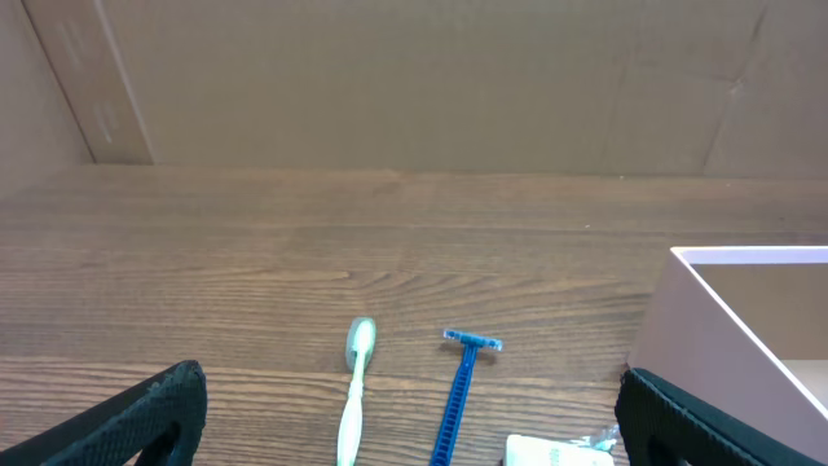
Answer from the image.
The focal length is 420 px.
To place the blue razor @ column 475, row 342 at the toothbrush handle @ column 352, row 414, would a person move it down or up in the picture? Down
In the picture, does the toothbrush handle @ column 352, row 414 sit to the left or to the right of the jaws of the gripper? Left
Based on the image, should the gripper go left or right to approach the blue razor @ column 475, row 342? Right
